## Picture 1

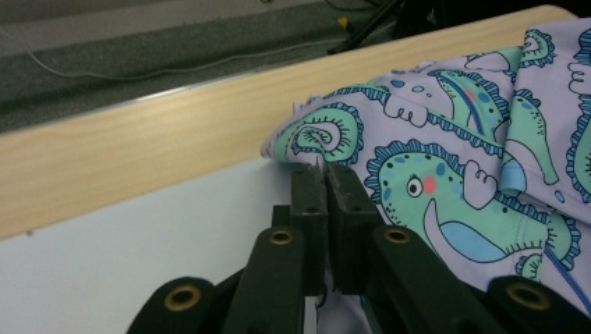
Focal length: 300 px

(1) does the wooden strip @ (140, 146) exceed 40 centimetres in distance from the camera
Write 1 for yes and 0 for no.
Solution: 0
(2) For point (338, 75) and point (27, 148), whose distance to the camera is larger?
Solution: point (338, 75)
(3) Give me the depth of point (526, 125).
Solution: about 16.1 centimetres
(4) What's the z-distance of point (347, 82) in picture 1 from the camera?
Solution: about 28.5 centimetres
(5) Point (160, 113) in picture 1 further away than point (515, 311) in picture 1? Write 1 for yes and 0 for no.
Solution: 1
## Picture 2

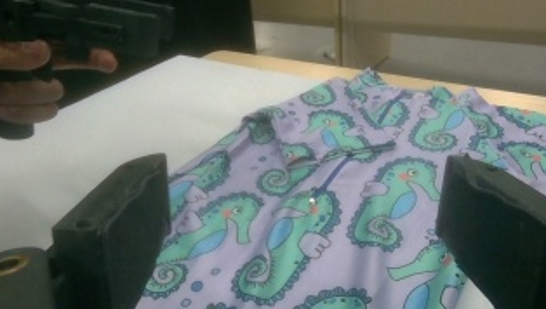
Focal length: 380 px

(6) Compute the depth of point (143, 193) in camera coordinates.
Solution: about 8.0 centimetres
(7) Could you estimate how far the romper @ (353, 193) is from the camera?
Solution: about 32.4 centimetres
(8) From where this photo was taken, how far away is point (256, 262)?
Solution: about 27.3 centimetres
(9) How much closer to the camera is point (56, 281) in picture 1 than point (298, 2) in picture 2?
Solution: 177.6 centimetres
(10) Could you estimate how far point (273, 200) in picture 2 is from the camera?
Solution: about 33.0 centimetres
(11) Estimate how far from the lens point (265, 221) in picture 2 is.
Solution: about 30.8 centimetres
